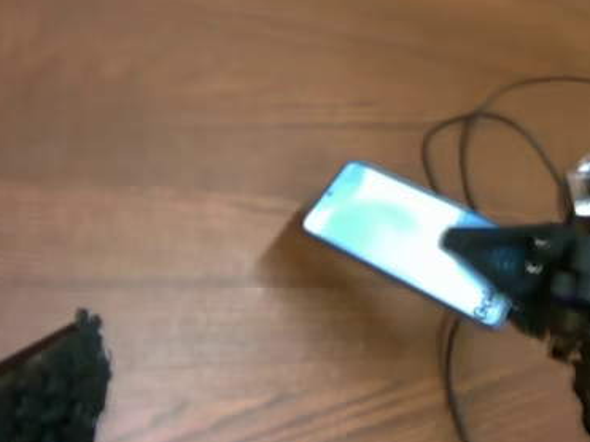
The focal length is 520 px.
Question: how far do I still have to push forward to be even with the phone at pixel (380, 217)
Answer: 0.263 metres.

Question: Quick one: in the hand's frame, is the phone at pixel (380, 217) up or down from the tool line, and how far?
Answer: You'd move 0.133 metres down.

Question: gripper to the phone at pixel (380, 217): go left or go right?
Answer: Right, no doubt.

